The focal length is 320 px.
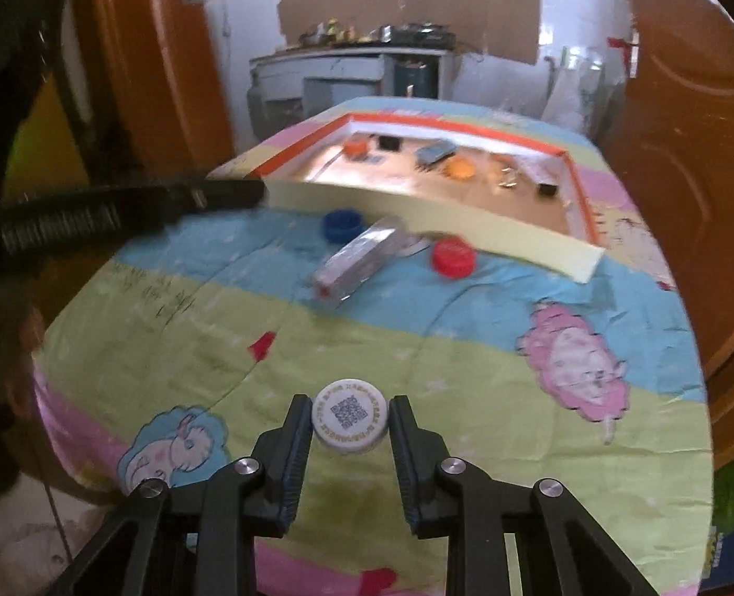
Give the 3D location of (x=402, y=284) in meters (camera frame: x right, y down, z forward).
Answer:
(0.022, -0.008, 0.204)

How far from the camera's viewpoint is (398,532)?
105mm

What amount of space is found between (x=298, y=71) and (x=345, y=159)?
1.76 m

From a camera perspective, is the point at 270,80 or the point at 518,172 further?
the point at 270,80

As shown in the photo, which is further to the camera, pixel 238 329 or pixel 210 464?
pixel 238 329

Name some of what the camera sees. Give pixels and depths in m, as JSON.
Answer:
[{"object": "white cap", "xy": [349, 418], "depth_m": 0.113}]

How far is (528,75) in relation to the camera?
1463 mm

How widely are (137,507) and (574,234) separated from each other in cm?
32.3

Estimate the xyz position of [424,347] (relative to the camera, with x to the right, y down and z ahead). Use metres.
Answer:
(0.031, 0.026, 0.170)

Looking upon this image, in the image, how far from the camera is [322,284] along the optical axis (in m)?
0.19

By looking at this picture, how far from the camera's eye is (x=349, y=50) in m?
1.37

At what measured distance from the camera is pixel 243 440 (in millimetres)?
136

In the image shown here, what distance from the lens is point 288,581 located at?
0.295 feet

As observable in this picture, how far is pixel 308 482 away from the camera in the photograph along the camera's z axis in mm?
122

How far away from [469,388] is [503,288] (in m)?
0.08

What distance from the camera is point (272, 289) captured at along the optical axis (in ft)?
0.68

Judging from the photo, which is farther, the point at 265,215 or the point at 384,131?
the point at 384,131

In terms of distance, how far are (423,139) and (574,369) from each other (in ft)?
1.13
